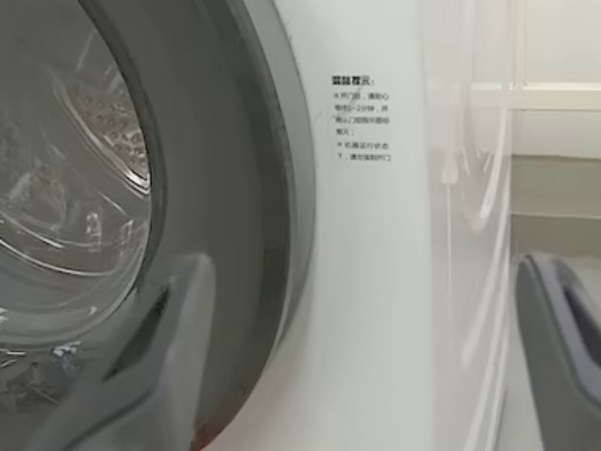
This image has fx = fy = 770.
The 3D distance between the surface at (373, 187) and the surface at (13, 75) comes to 26.1cm.
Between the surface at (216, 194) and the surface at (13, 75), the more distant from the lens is the surface at (13, 75).
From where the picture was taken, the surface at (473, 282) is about 59.9cm away.
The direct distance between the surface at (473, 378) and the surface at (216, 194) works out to 33.5cm.
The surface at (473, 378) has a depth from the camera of 64.2cm.
